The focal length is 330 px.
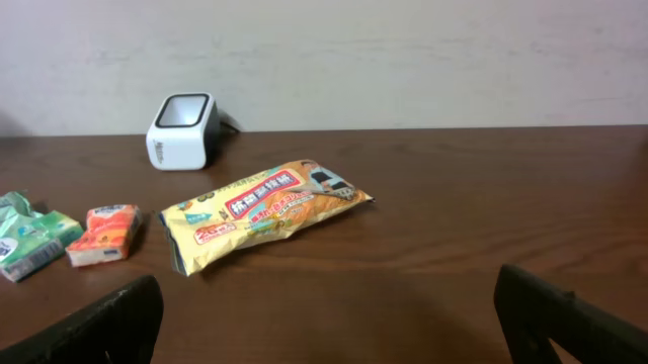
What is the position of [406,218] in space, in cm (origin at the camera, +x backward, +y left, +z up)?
(-38.3, -10.0, -4.5)

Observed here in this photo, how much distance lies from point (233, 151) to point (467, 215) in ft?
1.24

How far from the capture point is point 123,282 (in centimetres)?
32.1

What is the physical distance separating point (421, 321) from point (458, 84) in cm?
42.0

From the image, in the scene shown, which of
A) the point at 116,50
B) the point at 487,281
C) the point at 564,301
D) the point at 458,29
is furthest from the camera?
the point at 116,50

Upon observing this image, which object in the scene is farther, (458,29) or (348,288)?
(458,29)

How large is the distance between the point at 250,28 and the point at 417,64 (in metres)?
0.28

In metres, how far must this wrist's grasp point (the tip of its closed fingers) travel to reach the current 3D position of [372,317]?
0.20

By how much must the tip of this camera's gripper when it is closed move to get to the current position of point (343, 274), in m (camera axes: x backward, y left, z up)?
(-0.222, -0.022, -0.056)

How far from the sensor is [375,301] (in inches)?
11.32

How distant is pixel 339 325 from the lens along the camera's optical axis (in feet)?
0.89

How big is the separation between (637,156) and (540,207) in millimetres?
237

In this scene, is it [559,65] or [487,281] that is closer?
[487,281]

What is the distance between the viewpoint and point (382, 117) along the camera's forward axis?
0.59 metres

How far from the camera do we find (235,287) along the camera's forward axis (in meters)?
0.31

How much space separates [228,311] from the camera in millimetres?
286

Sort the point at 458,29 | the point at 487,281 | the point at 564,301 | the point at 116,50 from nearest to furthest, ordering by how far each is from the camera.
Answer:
the point at 564,301 < the point at 487,281 < the point at 458,29 < the point at 116,50

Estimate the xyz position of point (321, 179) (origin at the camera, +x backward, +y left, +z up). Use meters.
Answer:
(-0.381, 0.000, 0.001)

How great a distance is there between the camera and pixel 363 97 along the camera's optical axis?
57.2 cm

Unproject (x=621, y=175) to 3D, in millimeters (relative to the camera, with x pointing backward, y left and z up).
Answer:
(-439, -405, 7)

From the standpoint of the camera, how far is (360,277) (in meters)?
0.31

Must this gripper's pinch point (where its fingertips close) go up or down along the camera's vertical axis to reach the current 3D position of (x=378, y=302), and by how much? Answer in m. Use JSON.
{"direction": "down", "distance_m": 0.072}

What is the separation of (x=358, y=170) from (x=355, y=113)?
14.8cm

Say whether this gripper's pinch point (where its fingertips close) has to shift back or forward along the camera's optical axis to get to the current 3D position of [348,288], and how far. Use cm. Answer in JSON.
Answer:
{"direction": "forward", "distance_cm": 20.6}

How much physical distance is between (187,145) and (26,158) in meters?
0.34

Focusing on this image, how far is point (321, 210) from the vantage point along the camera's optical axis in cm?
34.9

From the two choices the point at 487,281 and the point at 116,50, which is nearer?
the point at 487,281
